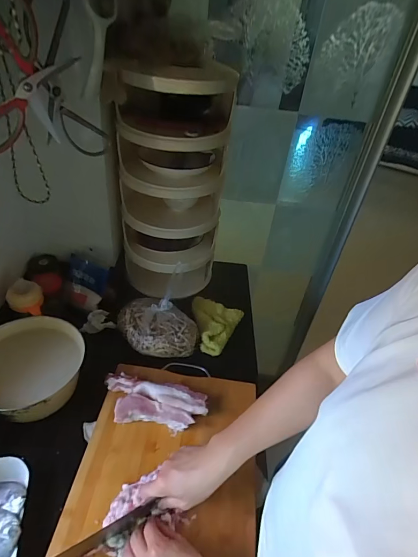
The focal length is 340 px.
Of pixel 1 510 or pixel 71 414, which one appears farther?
pixel 71 414

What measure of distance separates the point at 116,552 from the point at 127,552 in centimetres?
4.2

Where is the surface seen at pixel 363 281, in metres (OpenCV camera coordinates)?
(0.611, 0.012, 1.357)

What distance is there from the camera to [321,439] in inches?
13.16

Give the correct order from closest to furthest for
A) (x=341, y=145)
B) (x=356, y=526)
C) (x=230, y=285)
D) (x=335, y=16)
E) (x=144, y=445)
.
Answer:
(x=356, y=526) < (x=144, y=445) < (x=335, y=16) < (x=341, y=145) < (x=230, y=285)

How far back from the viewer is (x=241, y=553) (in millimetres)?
498

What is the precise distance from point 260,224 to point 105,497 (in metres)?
0.912

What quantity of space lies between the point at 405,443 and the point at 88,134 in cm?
57.9

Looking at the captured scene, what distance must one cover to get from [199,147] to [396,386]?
1.887ft

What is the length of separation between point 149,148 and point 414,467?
670 mm

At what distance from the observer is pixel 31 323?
0.702 meters

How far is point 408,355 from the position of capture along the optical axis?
282 mm

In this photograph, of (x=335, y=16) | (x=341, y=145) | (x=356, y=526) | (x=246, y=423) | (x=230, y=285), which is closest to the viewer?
(x=356, y=526)

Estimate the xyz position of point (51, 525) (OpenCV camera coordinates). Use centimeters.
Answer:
(-26.7, 41.8, 58.0)

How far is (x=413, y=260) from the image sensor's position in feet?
4.581

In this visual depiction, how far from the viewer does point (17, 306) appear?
0.696m

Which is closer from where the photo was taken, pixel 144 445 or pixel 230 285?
pixel 144 445

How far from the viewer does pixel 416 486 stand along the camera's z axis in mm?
239

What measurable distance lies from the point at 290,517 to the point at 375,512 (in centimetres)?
14.5

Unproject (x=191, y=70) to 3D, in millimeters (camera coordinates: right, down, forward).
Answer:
(-32, -376, 620)

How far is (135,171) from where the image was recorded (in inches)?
29.54

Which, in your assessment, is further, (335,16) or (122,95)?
(335,16)

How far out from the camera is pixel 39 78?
0.468 meters
